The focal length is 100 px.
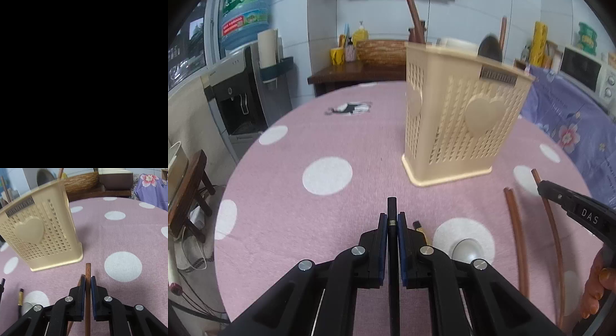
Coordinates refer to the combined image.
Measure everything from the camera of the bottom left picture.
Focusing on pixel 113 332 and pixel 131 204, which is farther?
pixel 131 204

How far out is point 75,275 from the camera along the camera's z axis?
186mm

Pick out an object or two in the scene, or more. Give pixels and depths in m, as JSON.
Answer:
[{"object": "brown chopstick", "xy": [87, 270], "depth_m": 0.128}]

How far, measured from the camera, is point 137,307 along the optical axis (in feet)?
0.207

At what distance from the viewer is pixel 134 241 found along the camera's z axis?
0.688 feet

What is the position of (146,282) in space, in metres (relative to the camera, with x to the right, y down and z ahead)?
(0.104, 0.050, 0.139)

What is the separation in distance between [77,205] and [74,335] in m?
0.492

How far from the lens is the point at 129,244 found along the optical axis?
207 mm

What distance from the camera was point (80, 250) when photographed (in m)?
0.210

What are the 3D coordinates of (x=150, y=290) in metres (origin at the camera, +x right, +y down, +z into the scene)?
(0.106, 0.062, 0.127)

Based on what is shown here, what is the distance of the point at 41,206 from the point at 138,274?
18.6 centimetres

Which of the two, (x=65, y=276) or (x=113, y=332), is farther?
(x=65, y=276)

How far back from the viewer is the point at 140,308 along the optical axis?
0.199 ft

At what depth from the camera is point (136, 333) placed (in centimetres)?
4.7

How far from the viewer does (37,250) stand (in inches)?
7.01

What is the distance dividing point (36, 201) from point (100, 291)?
5.26 inches

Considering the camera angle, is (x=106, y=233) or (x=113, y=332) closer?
(x=113, y=332)

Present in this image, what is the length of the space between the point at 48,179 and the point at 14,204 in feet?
0.237
